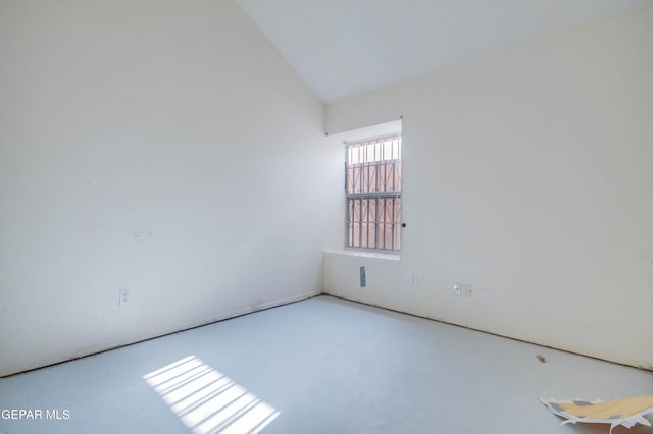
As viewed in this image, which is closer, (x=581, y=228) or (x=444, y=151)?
(x=581, y=228)

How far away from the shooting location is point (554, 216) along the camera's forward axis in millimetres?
2549

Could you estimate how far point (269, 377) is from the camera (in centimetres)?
203

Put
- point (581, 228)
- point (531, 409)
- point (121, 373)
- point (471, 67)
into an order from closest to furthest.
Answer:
point (531, 409) < point (121, 373) < point (581, 228) < point (471, 67)

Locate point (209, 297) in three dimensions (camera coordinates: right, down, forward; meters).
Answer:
(-1.13, 0.79, 3.05)

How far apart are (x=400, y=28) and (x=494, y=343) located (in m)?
2.88

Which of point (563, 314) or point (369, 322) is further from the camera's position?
point (369, 322)

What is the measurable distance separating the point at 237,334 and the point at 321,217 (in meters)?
1.89

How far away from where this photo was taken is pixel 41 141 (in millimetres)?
2129

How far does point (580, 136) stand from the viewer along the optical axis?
2.44m

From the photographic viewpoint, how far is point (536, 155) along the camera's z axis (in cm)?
262

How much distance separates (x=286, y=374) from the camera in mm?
2064

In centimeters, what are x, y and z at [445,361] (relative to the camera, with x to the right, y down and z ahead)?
(86, 104, 228)

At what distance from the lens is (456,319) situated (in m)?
3.05

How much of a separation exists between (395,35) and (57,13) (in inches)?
104

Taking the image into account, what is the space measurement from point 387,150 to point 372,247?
1270 mm

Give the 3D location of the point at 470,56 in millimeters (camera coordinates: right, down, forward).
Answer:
(1344, -1496, 2936)

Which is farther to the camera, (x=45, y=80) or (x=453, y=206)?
(x=453, y=206)

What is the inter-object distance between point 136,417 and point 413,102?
343 centimetres

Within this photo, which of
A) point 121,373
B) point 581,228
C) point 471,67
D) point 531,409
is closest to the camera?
point 531,409

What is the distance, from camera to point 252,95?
3.40 metres

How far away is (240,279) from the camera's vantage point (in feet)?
10.9

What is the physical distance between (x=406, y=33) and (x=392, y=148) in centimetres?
138
